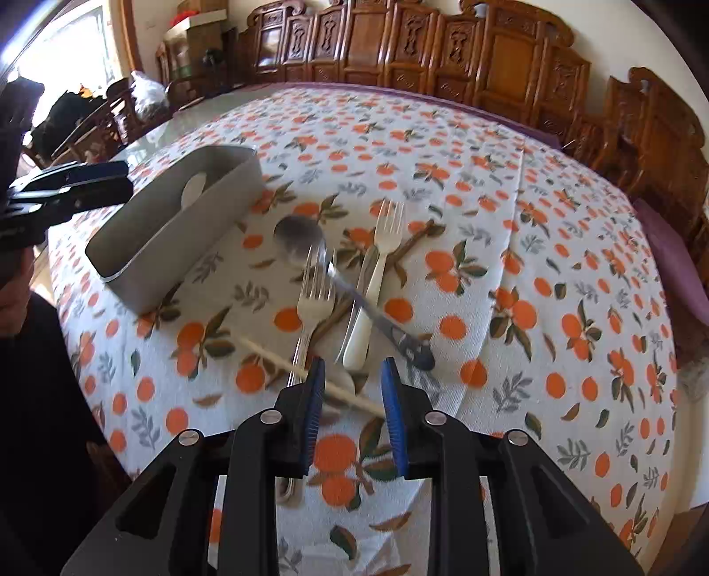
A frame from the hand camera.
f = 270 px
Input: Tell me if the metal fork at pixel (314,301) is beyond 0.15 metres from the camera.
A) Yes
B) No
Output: A)
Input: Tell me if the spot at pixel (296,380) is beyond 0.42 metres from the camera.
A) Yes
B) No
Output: B)
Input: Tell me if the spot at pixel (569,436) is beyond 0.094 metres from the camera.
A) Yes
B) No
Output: A)
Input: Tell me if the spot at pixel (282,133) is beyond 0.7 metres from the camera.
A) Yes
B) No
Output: B)
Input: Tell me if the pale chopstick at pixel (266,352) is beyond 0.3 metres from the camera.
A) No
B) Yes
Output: A)
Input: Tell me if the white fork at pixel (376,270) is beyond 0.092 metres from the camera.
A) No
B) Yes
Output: B)
